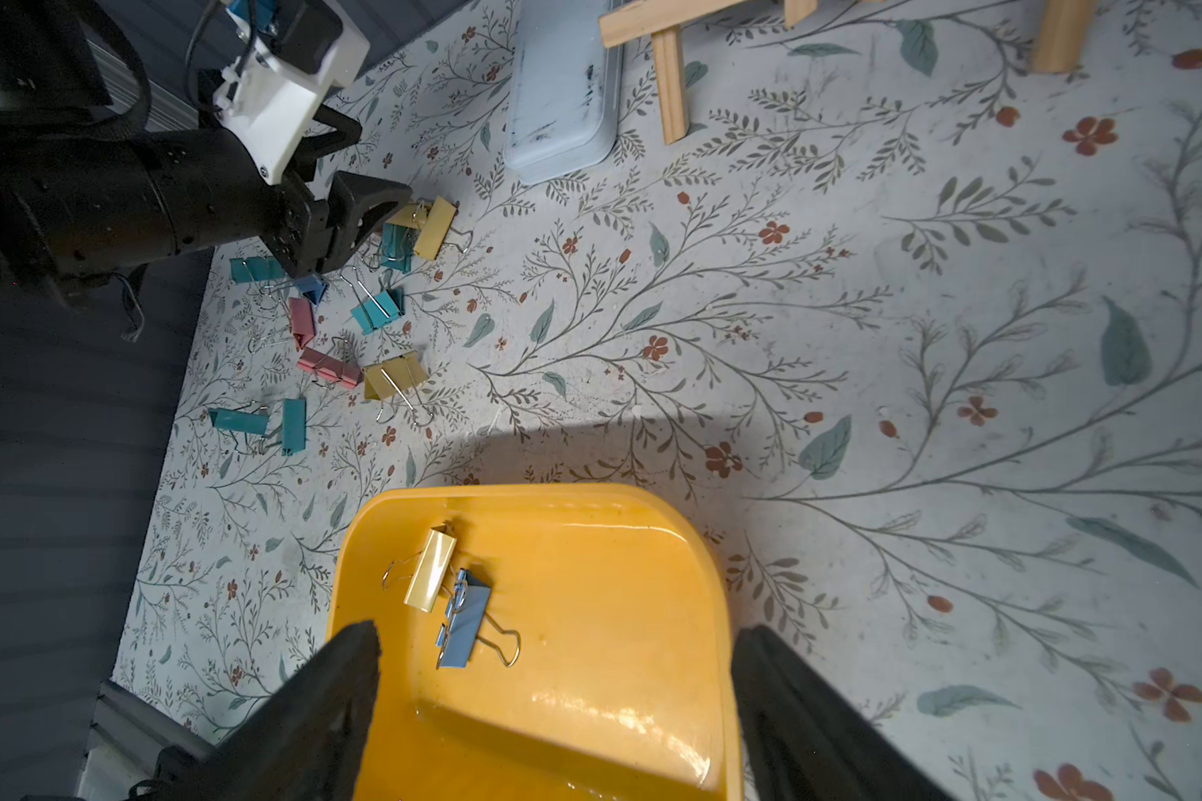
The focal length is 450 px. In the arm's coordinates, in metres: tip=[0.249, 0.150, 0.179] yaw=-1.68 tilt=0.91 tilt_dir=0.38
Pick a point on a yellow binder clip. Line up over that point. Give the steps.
Yellow binder clip: pixel (431, 569)
Going straight down, the gripper lands at: (728, 588)
Offset right in the picture ≈ -0.190 m
Offset up in the picture ≈ 0.003 m
Picture right, in the arm's axes = (cos(yaw), sin(yaw)) = (cos(-1.68), sin(-1.68)) = (-0.109, -0.994)
Picture up, in the arm's axes = (-sin(yaw), cos(yaw)) = (0.994, -0.109)
Move = offset right × picture right + offset up × picture up = -0.190 × (-0.109, -0.994) + 0.003 × (0.994, -0.109) = (0.024, 0.189) m
Target = tip + move = (0.249, 0.150) + (0.024, 0.189) = (0.273, 0.339) m
Length of the move = √(0.024² + 0.189²) = 0.191 m
Lined up before the move (within 0.02 m)? 0.191 ≥ 0.02, so no
